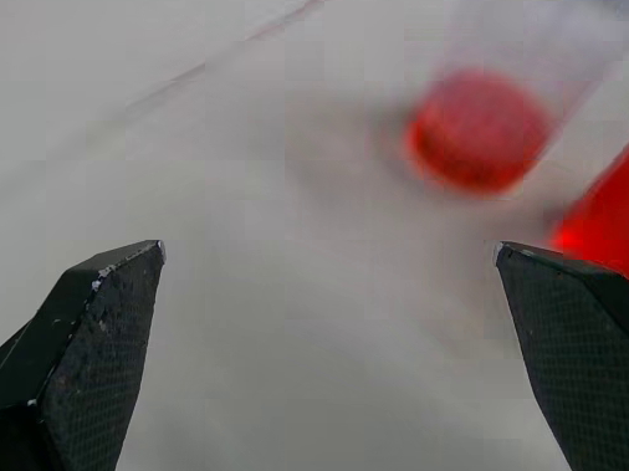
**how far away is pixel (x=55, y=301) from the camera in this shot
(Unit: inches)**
2.6 in

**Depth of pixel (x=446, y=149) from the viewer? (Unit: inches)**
9.3 in

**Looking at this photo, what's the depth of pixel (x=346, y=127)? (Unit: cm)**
25.7 cm

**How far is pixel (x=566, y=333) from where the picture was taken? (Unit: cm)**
8.1 cm

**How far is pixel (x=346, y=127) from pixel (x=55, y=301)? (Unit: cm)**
20.7 cm

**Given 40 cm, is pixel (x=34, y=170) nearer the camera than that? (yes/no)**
yes

